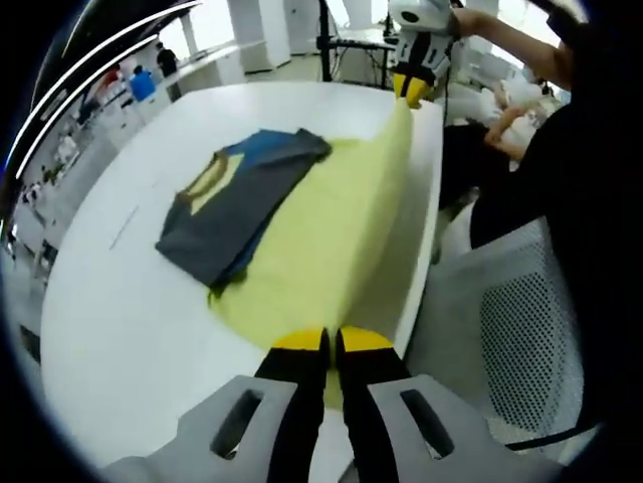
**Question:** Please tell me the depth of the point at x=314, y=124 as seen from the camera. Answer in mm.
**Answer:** 411 millimetres

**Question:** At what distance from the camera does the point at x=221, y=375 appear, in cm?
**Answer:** 18.3 centimetres

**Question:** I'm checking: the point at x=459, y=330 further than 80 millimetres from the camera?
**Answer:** yes

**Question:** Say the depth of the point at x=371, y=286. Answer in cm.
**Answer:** 23.8 centimetres

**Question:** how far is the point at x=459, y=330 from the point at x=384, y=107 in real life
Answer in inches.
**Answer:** 19.7 inches

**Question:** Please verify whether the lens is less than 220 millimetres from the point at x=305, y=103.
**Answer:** no

